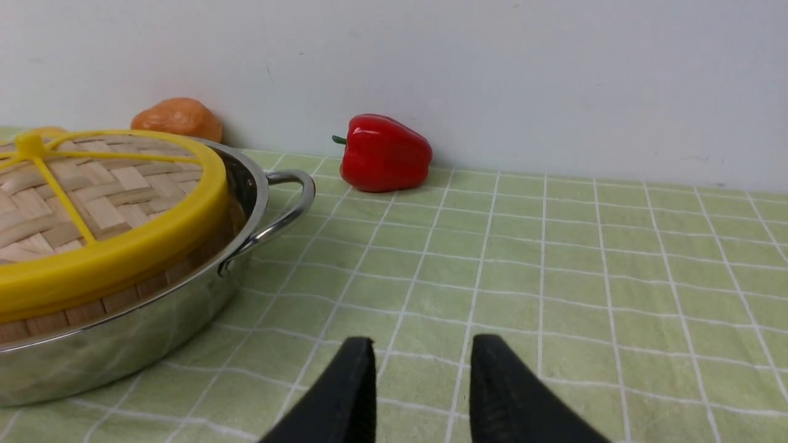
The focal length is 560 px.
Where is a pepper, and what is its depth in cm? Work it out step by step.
Pixel: (386, 157)
Endpoints: (343, 157), (429, 145)
Size in the image = sqrt((429 - 343)^2 + (157 - 145)^2) = 87 px
True size: about 8.7 cm
Distance = focal length * true size / size in the image = 560 * 8.7 / 87 = 56.0 cm
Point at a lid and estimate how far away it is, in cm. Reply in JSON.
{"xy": [113, 194], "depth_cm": 34.9}
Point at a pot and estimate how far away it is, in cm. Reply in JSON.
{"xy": [56, 365], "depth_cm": 30.0}
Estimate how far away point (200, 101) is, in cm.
63.4
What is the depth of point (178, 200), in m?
0.359
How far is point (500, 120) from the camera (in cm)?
57.3
